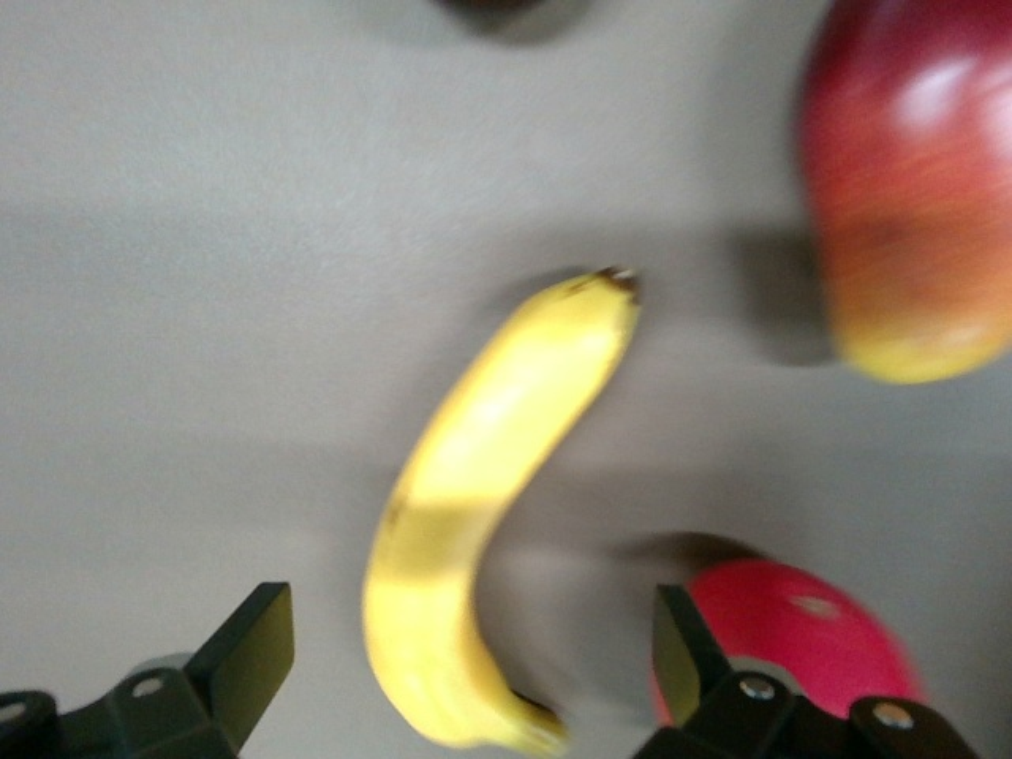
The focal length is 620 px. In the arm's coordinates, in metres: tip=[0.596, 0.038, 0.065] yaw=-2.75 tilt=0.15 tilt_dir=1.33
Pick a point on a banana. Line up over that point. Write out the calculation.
Banana: pixel (475, 522)
Spot straight below the gripper: (491, 545)
Error right in the picture ≈ -0.004 m
Error up in the picture ≈ 0.011 m
Picture right, in the arm's axes = (cos(yaw), sin(yaw)) = (cos(-2.75), sin(-2.75)) = (-0.924, -0.382)
Picture up, in the arm's axes = (-sin(yaw), cos(yaw)) = (0.382, -0.924)
Move = error right × picture right + error up × picture up = -0.004 × (-0.924, -0.382) + 0.011 × (0.382, -0.924) = (0.008, -0.009) m
Goal = tip + move = (0.596, 0.038) + (0.008, -0.009) = (0.604, 0.029) m
Length of the move = √(0.008² + (-0.009)²) = 0.012 m
Lined up before moving (within 0.02 m)? 0.012 < 0.02, so yes
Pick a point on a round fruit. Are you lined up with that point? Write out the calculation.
Round fruit: pixel (791, 633)
Spot straight below the gripper: (491, 545)
Error right in the picture ≈ 0.091 m
Error up in the picture ≈ -0.014 m
Picture right, in the arm's axes = (cos(yaw), sin(yaw)) = (cos(-2.75), sin(-2.75)) = (-0.924, -0.382)
Picture up, in the arm's axes = (-sin(yaw), cos(yaw)) = (0.382, -0.924)
Move = error right × picture right + error up × picture up = 0.091 × (-0.924, -0.382) + (-0.014) × (0.382, -0.924) = (-0.089, -0.022) m
Goal = tip + move = (0.596, 0.038) + (-0.089, -0.022) = (0.507, 0.016) m
Length of the move = √((-0.089)² + (-0.022)²) = 0.092 m
Lined up (within 0.02 m)? 0.092 ≥ 0.02, so no
